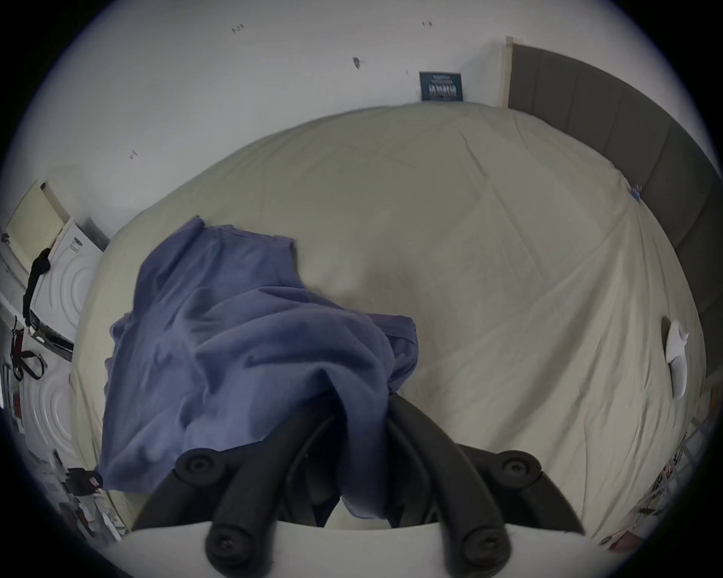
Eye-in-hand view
How far back from the lens is the surface at <353, 200>?
Depth: 26.6 centimetres.

How far back from the lens is the surface at <359, 428>?
Depth: 7.8 centimetres.

How far back from the lens is the surface at <208, 210>?
Depth: 35.3 centimetres.

How far back from the lens is the surface at <327, 289>?
Depth: 20.4 centimetres.

How far back from the lens is the surface at <265, 267>?
Depth: 22.0 centimetres.

How far back from the lens is the surface at <427, 432>?
Depth: 6.2 centimetres.

Depth reading at the surface at <216, 186>?
The depth is 41.7 centimetres.

